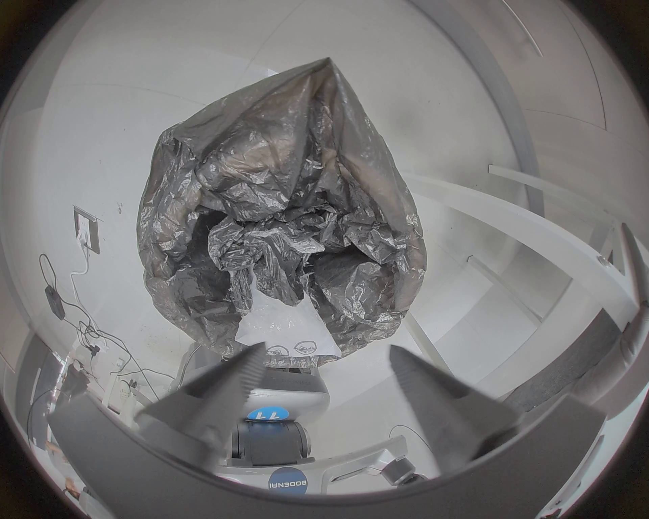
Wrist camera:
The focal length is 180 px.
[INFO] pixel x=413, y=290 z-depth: 139 mm.
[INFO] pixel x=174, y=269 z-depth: 102 mm.
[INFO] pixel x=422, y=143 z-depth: 307 mm.
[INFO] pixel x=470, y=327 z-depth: 760 mm.
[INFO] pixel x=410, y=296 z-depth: 146 mm.
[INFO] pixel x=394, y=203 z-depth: 91 mm.
